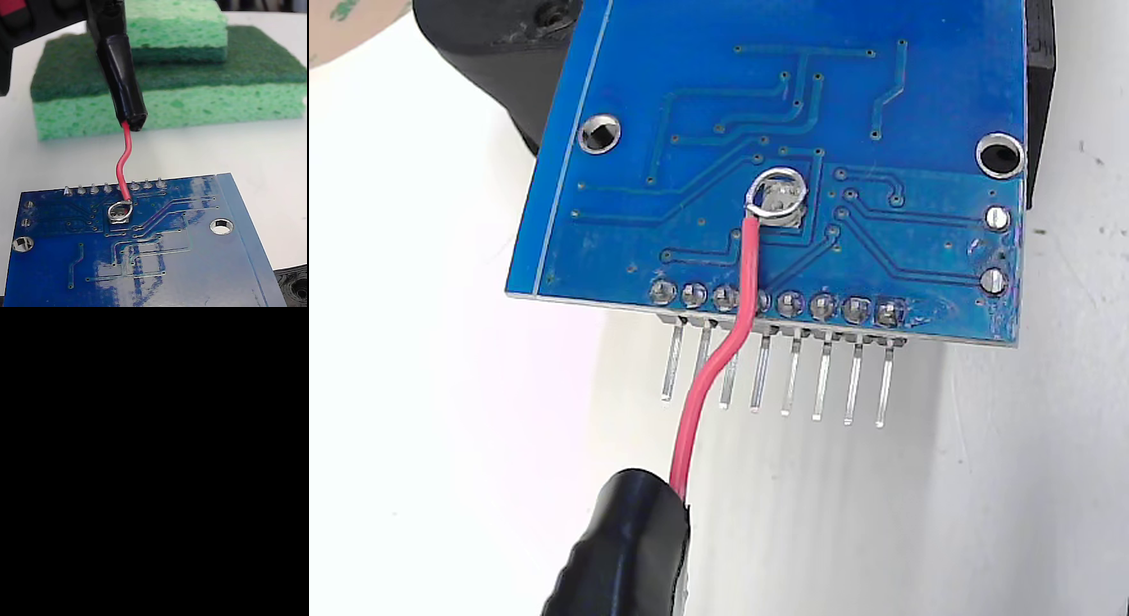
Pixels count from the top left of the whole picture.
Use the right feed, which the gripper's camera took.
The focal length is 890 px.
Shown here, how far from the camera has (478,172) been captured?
259 millimetres

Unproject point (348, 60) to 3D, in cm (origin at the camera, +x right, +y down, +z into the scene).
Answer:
(-15.2, -9.7, 29.5)

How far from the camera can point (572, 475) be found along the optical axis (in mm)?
222

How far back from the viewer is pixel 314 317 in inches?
10.22

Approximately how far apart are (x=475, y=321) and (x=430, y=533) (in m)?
0.06

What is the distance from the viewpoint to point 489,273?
0.25 m

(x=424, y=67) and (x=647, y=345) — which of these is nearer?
(x=647, y=345)

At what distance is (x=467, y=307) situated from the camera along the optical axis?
0.24m

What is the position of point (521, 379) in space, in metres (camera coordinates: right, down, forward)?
(-0.060, 0.018, 0.234)

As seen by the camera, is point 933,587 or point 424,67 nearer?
point 933,587

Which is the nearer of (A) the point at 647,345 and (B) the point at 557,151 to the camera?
(B) the point at 557,151

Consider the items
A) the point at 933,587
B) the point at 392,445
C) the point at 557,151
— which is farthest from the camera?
the point at 392,445

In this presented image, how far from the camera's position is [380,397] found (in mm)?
244

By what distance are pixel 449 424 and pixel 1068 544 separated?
6.60 inches

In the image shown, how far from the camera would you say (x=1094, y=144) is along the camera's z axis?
0.711 ft

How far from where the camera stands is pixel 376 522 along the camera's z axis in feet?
0.76

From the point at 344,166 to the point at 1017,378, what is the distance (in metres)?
0.23

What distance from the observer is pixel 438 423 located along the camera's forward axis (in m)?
0.24

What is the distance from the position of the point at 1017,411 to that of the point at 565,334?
0.12 metres

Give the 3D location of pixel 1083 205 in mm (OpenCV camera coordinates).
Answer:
(88, -27, 213)

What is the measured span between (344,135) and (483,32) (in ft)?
0.45

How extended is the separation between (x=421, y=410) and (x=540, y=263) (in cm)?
11.1

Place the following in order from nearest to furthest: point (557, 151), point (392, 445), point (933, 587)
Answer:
point (557, 151)
point (933, 587)
point (392, 445)
